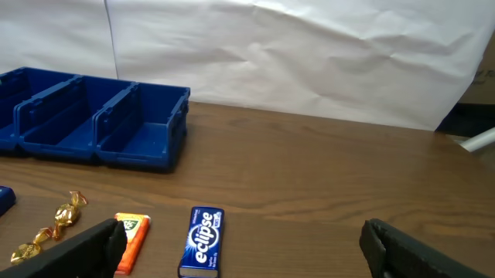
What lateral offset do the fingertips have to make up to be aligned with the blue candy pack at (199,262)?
Just about 1.8in left.
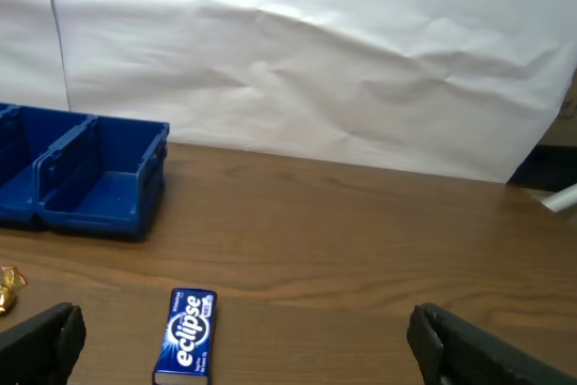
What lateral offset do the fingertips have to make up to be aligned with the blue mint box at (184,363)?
Just about 1.8in left.
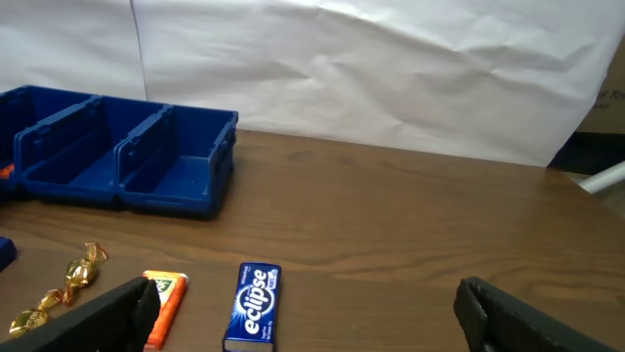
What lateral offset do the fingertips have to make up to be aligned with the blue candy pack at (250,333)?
Just about 1.8in left.
